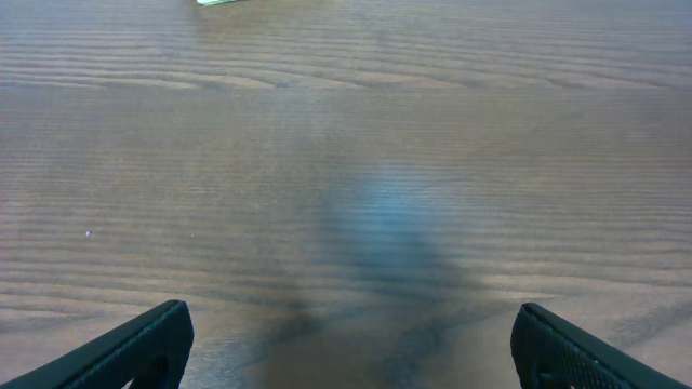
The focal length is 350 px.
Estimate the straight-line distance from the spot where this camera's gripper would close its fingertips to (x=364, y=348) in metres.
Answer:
0.100

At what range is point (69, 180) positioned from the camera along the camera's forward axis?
0.232 m

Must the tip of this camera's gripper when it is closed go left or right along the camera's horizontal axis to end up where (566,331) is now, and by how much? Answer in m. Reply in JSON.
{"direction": "right", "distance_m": 0.048}

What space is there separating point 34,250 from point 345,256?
0.604 feet

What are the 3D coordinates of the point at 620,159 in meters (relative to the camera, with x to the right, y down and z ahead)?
(0.203, -0.027, 0.260)

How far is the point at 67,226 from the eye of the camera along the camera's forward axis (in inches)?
8.43

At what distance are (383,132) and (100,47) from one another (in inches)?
10.50

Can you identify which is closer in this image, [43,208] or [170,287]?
[170,287]

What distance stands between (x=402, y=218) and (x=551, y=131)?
0.489 feet

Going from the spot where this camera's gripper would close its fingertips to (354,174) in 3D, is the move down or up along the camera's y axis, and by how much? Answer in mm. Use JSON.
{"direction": "up", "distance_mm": 48}

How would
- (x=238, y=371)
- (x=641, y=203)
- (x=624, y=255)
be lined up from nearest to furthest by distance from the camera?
1. (x=238, y=371)
2. (x=624, y=255)
3. (x=641, y=203)

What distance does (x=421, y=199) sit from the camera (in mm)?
235

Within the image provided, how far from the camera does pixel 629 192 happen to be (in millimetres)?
244

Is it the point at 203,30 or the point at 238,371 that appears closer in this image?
the point at 238,371

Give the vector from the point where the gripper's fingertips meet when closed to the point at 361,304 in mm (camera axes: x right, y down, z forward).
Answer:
(8, 27, 100)

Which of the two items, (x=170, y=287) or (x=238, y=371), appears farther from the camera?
(x=170, y=287)

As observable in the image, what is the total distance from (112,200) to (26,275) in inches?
2.32

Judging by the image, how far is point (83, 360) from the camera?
61mm

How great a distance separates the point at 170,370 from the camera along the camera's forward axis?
0.281 ft

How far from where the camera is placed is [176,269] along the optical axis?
20.2 centimetres

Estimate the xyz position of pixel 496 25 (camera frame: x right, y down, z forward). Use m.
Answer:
(0.150, -0.172, 0.352)

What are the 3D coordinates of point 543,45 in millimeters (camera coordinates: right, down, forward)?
(188, -144, 336)

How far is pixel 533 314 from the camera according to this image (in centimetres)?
8.6

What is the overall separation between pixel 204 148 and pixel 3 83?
186 millimetres

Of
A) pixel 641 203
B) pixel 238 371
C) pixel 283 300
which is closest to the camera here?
pixel 238 371

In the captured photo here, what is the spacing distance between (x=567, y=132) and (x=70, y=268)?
1.155 ft

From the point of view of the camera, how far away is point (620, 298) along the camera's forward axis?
202mm
